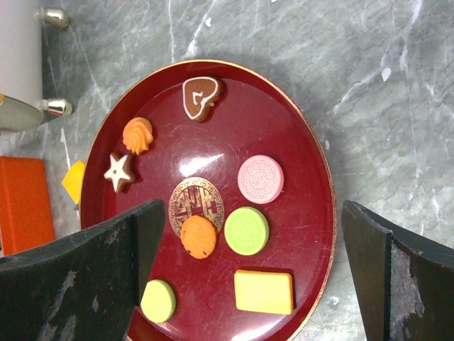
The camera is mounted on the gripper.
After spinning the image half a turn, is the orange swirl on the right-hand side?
Yes.

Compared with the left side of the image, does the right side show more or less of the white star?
Less.

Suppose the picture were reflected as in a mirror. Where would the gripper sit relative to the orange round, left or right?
Left.

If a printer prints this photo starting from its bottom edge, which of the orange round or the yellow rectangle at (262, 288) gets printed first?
The yellow rectangle.

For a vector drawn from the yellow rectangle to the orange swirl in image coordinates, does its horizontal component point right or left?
Left.

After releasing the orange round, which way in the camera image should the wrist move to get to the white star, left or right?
Left.

